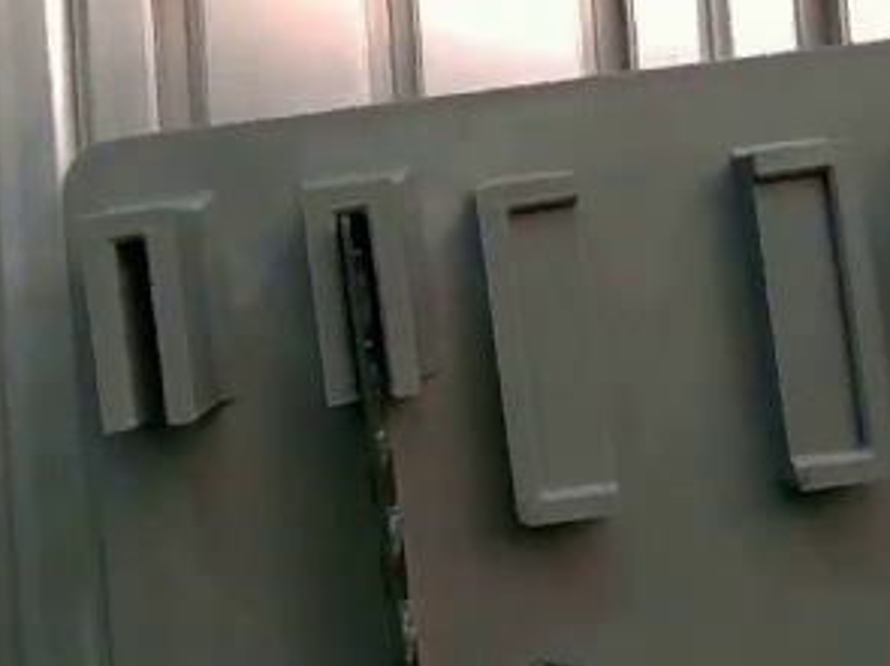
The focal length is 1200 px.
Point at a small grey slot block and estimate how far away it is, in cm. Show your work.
Pixel: (822, 342)
Opposite edges: (792, 145), (842, 485)
Span in pixels = √((842 - 792)² + (485 - 145)²) = 344 px
Physical span ≈ 5.8 cm
Depth = focal length · physical span / span in pixels = 1200 · 5.8 / 344 = 20.2 cm
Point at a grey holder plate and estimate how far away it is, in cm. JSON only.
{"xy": [728, 459], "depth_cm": 21.2}
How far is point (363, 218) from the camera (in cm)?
19.1
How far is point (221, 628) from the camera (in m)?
0.212
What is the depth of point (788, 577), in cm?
21.2
